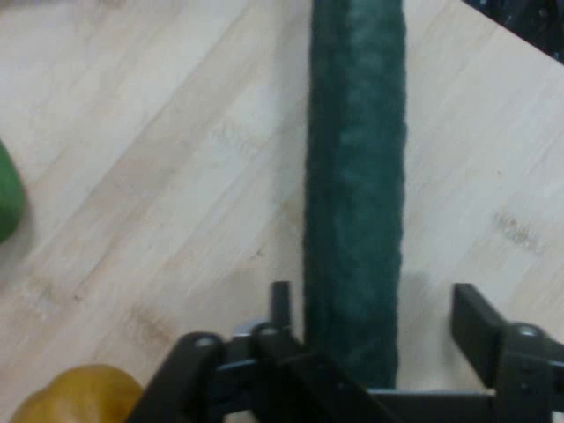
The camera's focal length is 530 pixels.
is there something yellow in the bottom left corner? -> Yes, a rounded yellow object.
distance from the surface at (150, 195) to the spot located at (354, 175), in centimetres? Number only. -> 10.2
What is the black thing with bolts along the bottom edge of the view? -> a robot gripper
If I'm looking through this camera, how far away is the spot located at (354, 175), in centimetres? Number only. -> 17.6
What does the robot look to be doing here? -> It seems to be lining up its gripper to grasp the long dark green object.
Could you tell me how far apart the surface at (448, 63) and the surface at (544, 176) really are, in centimetres? Number only. -> 6.3
The surface at (448, 63): less than 10 centimeters from camera? -> No.
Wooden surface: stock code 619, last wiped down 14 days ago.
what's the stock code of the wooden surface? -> The wooden surface's stock code is 619.
